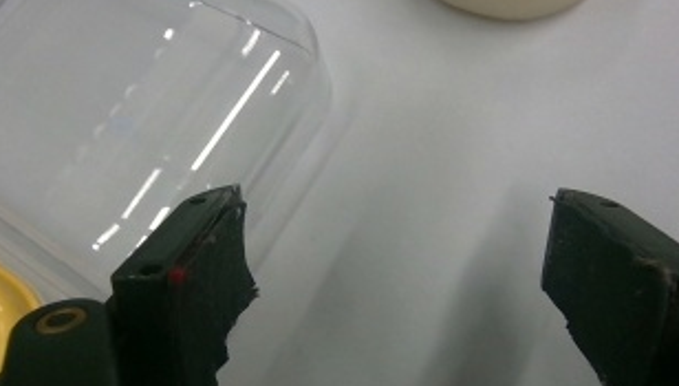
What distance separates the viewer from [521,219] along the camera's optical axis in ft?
0.41

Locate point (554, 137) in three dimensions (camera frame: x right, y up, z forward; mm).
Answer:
(60, 15, 131)

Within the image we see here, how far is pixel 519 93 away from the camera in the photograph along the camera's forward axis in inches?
5.41

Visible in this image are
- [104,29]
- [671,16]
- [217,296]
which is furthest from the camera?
[104,29]

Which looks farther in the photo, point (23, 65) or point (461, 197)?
point (23, 65)

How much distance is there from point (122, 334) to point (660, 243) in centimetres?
8.0

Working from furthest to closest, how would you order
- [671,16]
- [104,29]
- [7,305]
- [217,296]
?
[104,29] > [671,16] > [7,305] > [217,296]

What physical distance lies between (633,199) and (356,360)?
84 mm

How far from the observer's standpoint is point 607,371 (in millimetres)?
74

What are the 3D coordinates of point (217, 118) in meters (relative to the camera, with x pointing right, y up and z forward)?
(-0.038, 0.023, 0.150)

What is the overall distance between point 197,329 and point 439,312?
0.07m

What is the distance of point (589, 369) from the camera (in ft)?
0.36

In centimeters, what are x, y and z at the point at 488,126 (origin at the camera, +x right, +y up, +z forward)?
(4.2, 1.9, 13.5)

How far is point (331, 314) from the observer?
125 millimetres

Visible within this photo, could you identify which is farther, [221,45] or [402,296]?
[221,45]

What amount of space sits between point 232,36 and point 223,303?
0.10 m

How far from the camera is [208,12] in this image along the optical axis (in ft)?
0.54

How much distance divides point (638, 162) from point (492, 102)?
42mm

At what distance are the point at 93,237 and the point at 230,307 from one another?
0.08m

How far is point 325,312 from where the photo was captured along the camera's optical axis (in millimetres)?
126

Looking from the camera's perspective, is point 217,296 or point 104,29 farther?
point 104,29

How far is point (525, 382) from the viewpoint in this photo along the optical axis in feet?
0.37

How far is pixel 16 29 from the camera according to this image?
0.573 feet
